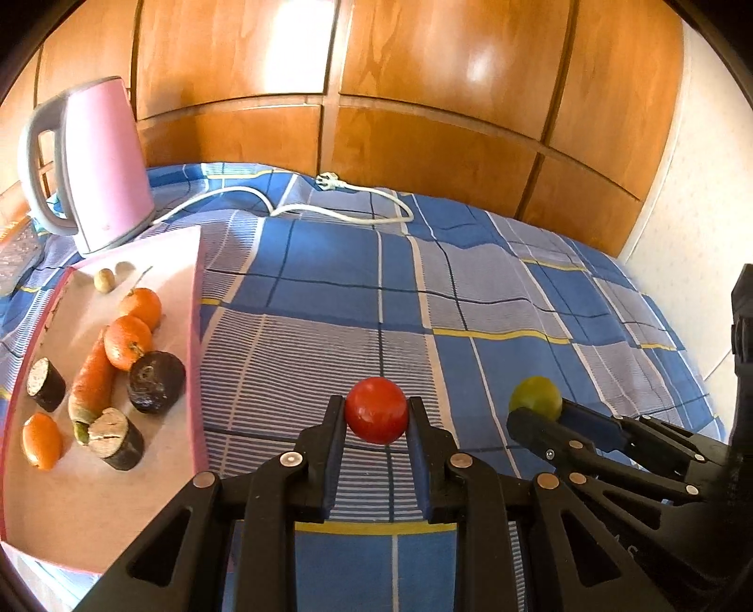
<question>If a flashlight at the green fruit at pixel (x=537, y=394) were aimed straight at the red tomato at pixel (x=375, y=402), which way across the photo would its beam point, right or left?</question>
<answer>Left</answer>
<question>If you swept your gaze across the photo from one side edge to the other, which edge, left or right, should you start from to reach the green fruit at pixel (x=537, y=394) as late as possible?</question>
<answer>Left</answer>
